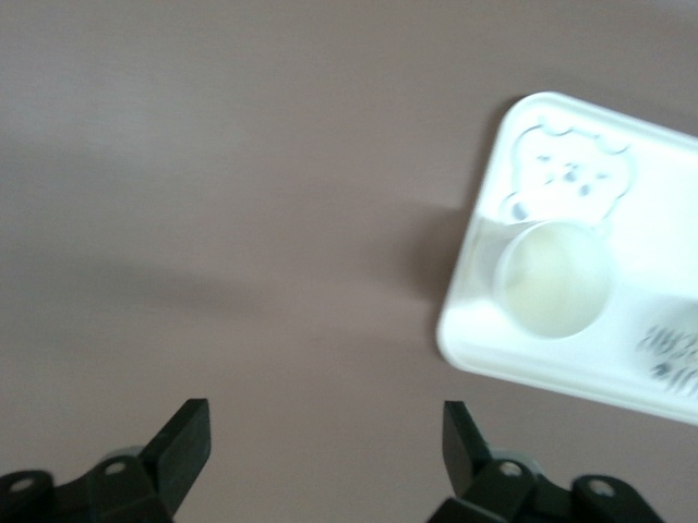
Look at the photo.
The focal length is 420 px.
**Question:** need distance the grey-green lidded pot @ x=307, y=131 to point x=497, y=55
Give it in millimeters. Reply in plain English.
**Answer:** No grey-green lidded pot in view, so I can't say.

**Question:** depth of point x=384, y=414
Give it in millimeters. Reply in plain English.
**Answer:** Maybe 349 millimetres.

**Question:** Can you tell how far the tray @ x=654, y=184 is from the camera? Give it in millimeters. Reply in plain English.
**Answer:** It's about 333 millimetres away.

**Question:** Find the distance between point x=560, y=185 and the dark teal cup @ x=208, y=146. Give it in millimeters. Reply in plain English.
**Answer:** I can't spot any dark teal cup.

